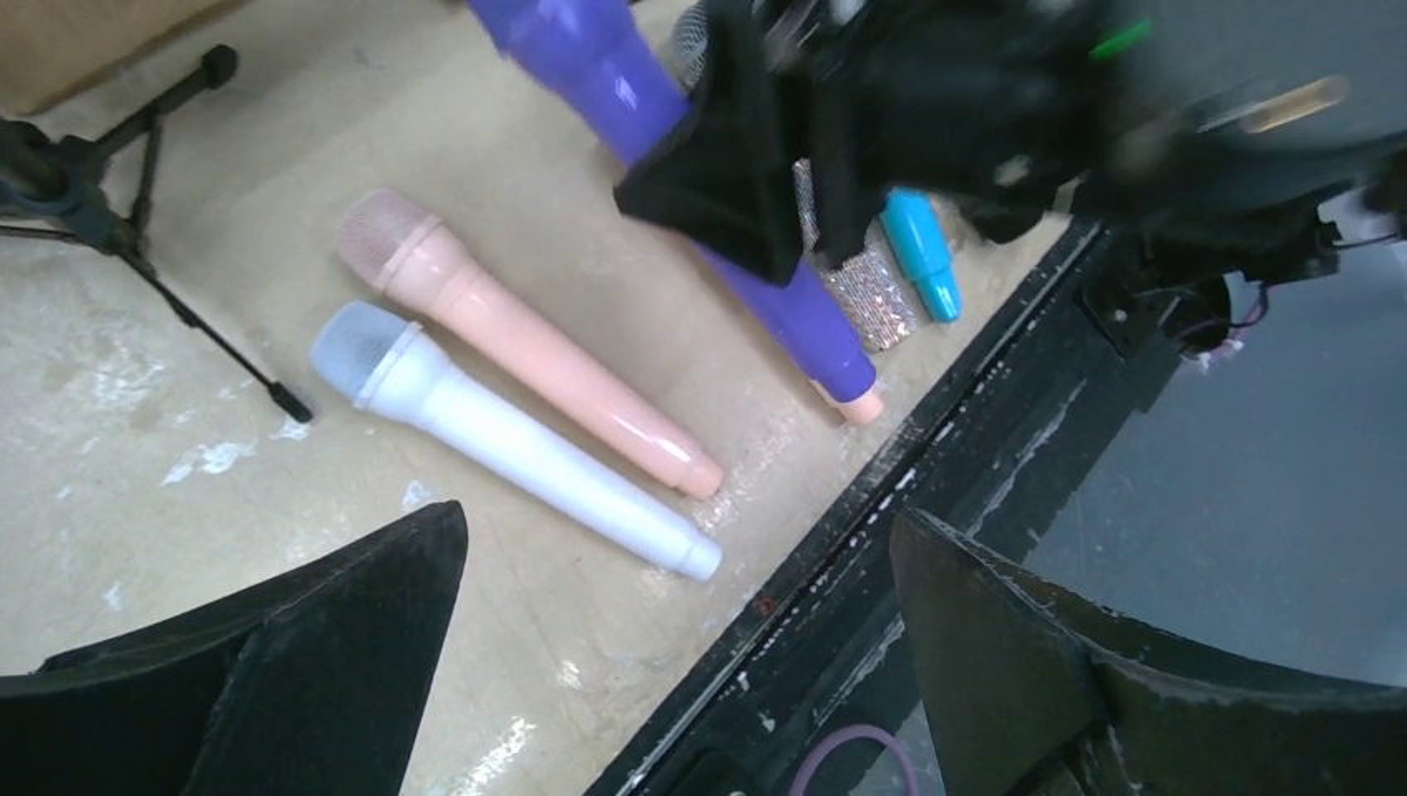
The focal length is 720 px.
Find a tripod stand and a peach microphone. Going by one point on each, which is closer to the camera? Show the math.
Tripod stand: pixel (50, 169), depth ~ 24.7 cm
Peach microphone: pixel (397, 244), depth ~ 33.0 cm
Comparison: 24.7 < 33.0
Answer: tripod stand
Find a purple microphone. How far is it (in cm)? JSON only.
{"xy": [573, 42], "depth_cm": 22.8}
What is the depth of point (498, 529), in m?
0.385
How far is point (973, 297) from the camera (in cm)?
51.3
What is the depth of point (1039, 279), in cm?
53.6
